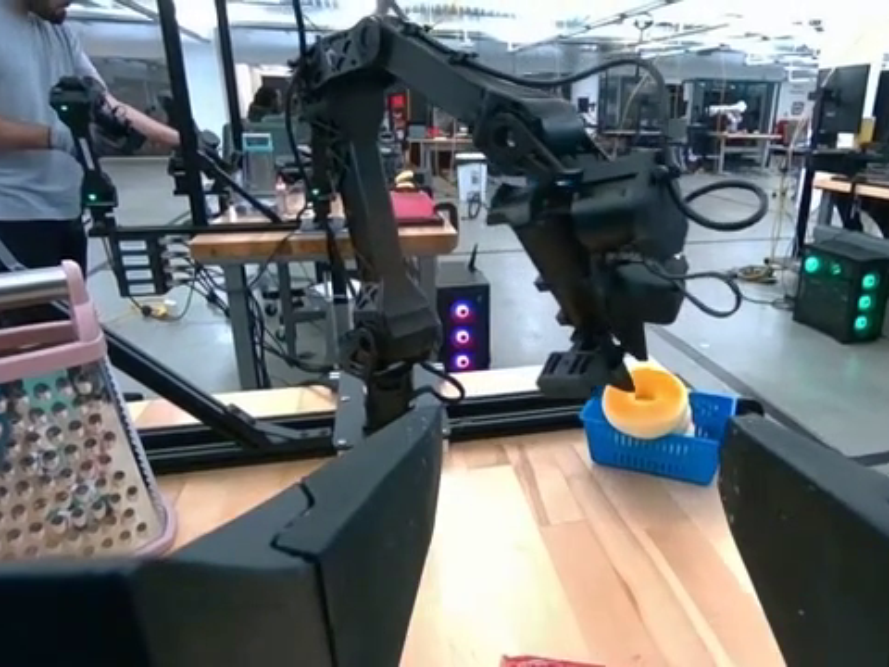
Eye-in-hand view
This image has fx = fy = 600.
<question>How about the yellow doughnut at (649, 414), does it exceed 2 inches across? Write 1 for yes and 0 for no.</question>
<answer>1</answer>
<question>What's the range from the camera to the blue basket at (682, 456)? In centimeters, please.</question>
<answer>about 60.5 centimeters</answer>
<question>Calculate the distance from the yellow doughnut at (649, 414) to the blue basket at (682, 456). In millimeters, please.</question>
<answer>about 54 millimeters</answer>
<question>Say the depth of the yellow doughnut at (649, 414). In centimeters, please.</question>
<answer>about 61.0 centimeters</answer>
